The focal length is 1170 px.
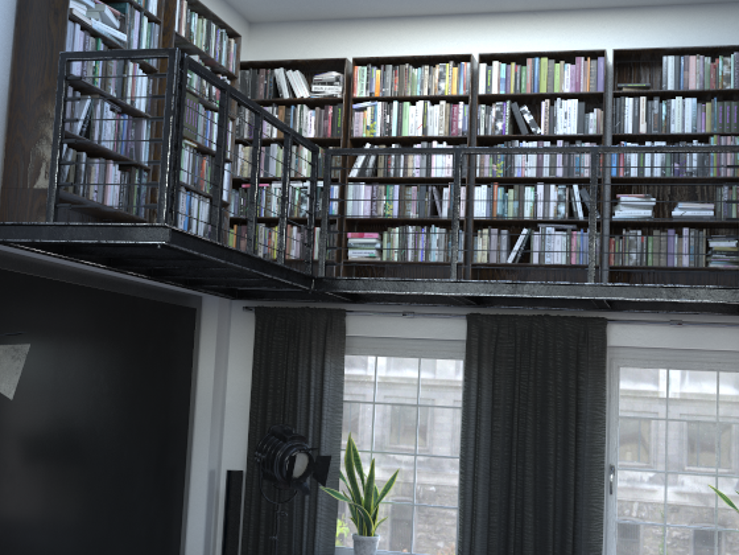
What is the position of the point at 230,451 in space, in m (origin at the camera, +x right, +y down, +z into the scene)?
(-1.01, 1.25, 8.46)

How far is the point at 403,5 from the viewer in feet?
27.0

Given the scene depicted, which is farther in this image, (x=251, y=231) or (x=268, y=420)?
(x=268, y=420)

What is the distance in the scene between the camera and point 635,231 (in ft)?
24.9

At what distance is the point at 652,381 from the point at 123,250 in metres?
3.75

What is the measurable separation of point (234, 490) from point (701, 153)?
3.88m

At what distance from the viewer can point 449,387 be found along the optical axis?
8.23 m

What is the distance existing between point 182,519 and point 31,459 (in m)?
2.09

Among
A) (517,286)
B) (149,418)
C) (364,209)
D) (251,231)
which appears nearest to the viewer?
(251,231)

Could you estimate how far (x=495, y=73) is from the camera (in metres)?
7.97

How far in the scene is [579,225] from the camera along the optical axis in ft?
25.8

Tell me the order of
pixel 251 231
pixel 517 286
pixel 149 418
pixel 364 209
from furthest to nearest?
1. pixel 364 209
2. pixel 149 418
3. pixel 517 286
4. pixel 251 231

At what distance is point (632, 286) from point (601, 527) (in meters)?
1.75

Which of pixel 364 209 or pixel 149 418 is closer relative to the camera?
pixel 149 418

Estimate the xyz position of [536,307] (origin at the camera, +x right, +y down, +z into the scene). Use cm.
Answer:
(112, 20, 791)

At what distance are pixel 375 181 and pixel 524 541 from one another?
263 centimetres

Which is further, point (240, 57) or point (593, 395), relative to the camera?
point (240, 57)

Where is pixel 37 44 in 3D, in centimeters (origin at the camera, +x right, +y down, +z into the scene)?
(-163, -114, 568)

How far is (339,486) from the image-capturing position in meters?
8.37

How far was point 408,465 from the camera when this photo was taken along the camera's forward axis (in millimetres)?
8250

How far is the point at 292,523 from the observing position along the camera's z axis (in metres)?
8.20

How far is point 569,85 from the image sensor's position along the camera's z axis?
782 cm

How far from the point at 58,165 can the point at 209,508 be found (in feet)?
11.5
